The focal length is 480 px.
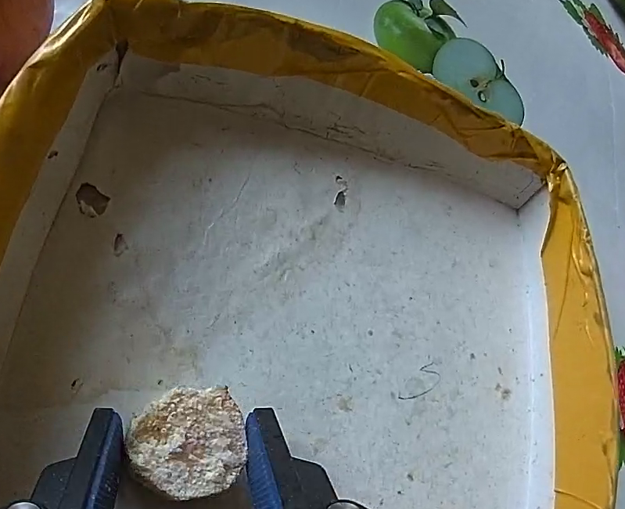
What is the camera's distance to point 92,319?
0.124 metres

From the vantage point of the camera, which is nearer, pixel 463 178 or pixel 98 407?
pixel 98 407

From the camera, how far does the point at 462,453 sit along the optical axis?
0.486 ft

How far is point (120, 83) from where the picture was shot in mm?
151

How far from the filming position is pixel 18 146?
3.88 inches

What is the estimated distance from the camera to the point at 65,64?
0.111 meters

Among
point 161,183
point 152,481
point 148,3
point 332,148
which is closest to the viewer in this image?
point 152,481

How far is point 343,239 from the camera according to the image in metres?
0.166

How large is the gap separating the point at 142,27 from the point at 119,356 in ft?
0.335

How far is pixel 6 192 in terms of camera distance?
3.84 inches

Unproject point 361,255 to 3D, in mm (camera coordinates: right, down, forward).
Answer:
(17, 0, 166)

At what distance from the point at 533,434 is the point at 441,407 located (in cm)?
4.5

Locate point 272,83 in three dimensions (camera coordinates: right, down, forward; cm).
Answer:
(-1.2, -6.0, 16.2)

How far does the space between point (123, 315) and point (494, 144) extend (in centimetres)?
15.0

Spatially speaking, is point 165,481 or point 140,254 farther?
point 140,254

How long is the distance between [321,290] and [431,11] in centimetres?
17.8

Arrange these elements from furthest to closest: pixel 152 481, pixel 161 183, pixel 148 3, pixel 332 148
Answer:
pixel 332 148
pixel 161 183
pixel 148 3
pixel 152 481

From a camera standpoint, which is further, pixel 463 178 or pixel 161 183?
pixel 463 178

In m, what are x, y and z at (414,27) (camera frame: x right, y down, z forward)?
(0.059, -0.117, 0.230)

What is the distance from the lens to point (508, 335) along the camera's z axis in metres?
0.175

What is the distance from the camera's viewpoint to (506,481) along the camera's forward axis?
0.149 meters

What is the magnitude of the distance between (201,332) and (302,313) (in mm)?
32

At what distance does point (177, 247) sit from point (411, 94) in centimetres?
9.9
